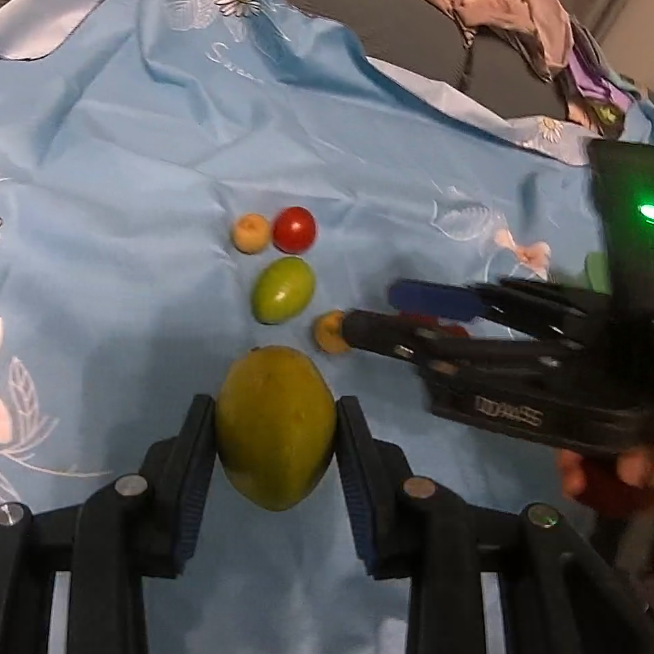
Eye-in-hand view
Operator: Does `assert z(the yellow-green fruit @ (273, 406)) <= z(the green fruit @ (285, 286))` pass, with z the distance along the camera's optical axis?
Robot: yes
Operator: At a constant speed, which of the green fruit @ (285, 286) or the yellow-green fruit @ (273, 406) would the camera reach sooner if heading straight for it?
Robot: the yellow-green fruit
